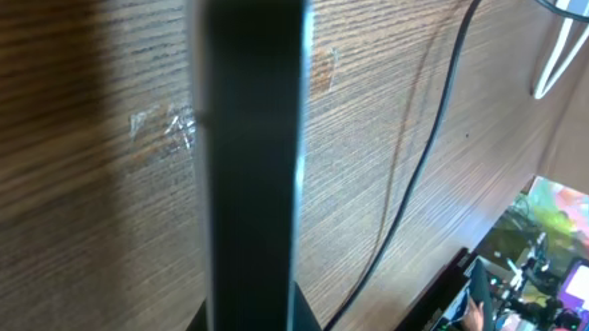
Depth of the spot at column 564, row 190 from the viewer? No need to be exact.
Close to 233 centimetres.
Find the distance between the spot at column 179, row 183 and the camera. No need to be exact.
13 centimetres or so.
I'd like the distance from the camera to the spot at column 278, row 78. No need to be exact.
About 4 centimetres from the camera.
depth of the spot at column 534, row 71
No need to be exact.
Roughly 47 centimetres from the viewpoint.
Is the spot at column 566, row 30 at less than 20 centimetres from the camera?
no
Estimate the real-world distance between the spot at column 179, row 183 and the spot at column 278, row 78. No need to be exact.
Estimated: 10 centimetres.
